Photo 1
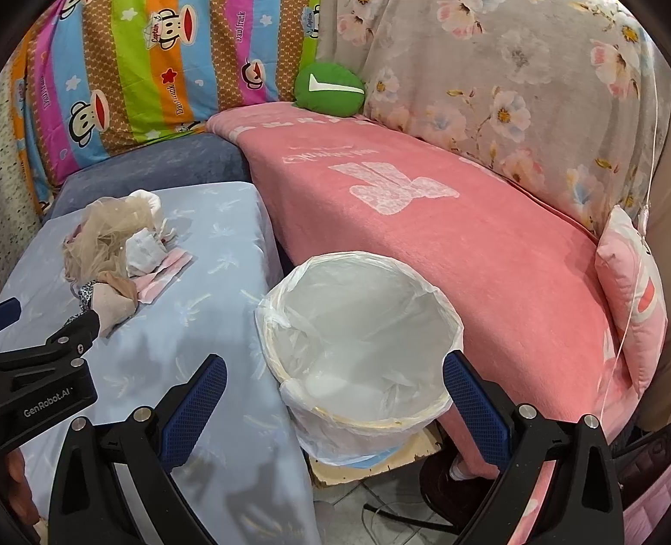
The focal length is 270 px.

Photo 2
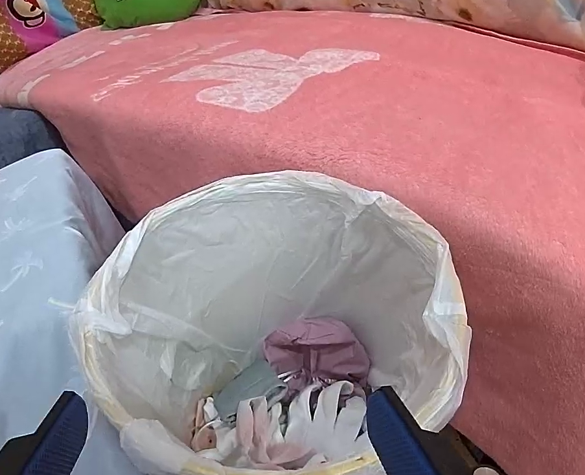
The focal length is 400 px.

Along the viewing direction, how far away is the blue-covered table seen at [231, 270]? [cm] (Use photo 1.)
35.6 cm

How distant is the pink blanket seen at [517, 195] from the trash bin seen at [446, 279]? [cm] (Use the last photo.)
10.0 cm

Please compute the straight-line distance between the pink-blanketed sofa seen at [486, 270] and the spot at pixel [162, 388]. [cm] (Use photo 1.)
45.9 cm

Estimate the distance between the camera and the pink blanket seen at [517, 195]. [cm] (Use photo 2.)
26.7 cm

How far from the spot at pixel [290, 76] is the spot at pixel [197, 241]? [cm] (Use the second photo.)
26.1 cm

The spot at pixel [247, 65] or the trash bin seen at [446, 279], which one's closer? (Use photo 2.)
the trash bin seen at [446, 279]

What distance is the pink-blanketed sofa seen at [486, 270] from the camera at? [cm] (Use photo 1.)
37.0 cm

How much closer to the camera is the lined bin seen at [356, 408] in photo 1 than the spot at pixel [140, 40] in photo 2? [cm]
36.4 cm

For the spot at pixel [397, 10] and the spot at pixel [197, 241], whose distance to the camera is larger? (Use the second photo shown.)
the spot at pixel [397, 10]

